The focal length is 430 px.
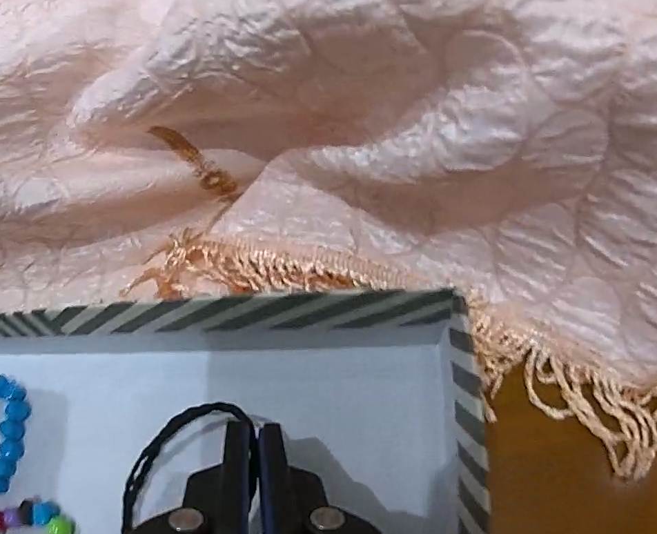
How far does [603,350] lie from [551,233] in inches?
1.89

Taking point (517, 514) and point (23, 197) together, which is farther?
point (23, 197)

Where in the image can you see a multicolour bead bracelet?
(36, 521)

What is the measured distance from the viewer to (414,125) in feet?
0.395

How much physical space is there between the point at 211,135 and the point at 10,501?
180mm

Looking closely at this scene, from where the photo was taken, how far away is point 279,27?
104 mm

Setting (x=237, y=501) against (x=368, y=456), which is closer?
(x=237, y=501)

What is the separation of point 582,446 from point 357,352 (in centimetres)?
9.4

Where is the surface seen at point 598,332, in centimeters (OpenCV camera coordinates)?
(10.2, 2.0, 13.3)

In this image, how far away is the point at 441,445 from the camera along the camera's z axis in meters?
0.126

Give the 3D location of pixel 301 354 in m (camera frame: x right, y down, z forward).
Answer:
(-0.009, 0.031, 0.149)

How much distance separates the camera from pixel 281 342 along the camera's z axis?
0.145 metres

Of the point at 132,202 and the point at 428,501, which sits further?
the point at 132,202

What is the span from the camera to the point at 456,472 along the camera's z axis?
110 millimetres

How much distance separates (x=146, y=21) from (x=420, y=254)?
0.164 meters

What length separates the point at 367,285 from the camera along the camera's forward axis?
156mm

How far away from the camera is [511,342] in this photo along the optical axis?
0.489 feet

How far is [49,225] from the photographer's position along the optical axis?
160 mm
